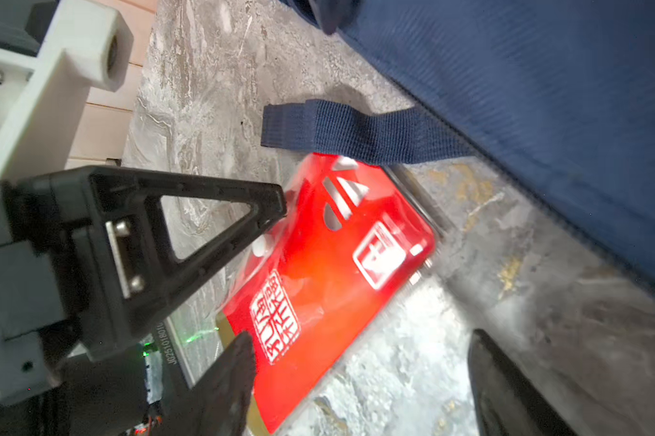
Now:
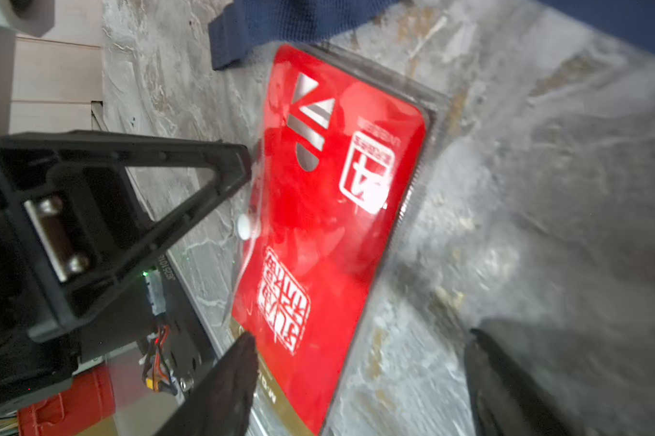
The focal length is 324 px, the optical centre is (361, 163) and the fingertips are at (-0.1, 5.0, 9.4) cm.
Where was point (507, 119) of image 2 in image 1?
[559, 291]
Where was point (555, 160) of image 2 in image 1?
[604, 337]
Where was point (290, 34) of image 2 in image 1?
[353, 153]
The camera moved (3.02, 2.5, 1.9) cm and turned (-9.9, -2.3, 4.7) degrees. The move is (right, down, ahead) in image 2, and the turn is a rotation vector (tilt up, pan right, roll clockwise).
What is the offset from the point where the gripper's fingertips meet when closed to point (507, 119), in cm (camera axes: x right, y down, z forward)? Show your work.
Same point in image 1: (559, 291)
Lens distortion: small, but non-square pixels can throw off triangulation
Estimated depth ≈ 8.3 cm
Right of the camera = (x - centre x) · depth / focal length = (507 - 361) · 8.3 / 324 = 3.7 cm
Down from the camera = (y - centre y) · depth / focal length = (119 - 163) · 8.3 / 324 = -1.1 cm
Offset = (right, down, depth) - fingertips = (3.7, -1.1, 8.3) - (-0.1, 5.0, 9.4) = (3.8, -6.1, -1.1) cm
Would closing now pinch that exact spot? no
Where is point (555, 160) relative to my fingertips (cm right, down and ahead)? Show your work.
Same point in image 1: (604, 337)
Lens distortion: small, but non-square pixels can throw off triangulation
Estimated depth ≈ 7.7 cm
Right of the camera = (x - centre x) · depth / focal length = (555 - 361) · 7.7 / 324 = 4.6 cm
Down from the camera = (y - centre y) · depth / focal length = (160 - 163) · 7.7 / 324 = -0.1 cm
Offset = (right, down, depth) - fingertips = (4.6, -0.1, 7.7) - (-0.1, 5.0, 9.4) = (4.7, -5.1, -1.7) cm
Would closing now pinch that exact spot? no
